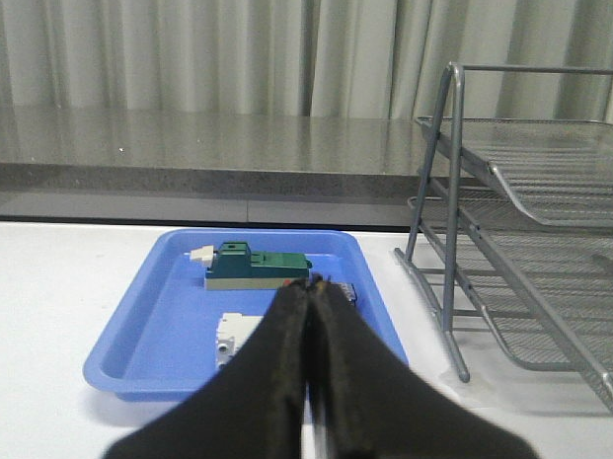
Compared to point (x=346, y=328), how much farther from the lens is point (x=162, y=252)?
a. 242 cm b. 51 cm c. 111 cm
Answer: b
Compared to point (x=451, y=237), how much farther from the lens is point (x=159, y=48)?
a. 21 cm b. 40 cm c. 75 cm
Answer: c
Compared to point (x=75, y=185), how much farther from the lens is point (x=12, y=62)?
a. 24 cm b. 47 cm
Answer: b
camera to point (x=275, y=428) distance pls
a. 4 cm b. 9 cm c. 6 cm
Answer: c
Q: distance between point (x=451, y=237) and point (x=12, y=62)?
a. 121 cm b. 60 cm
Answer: a
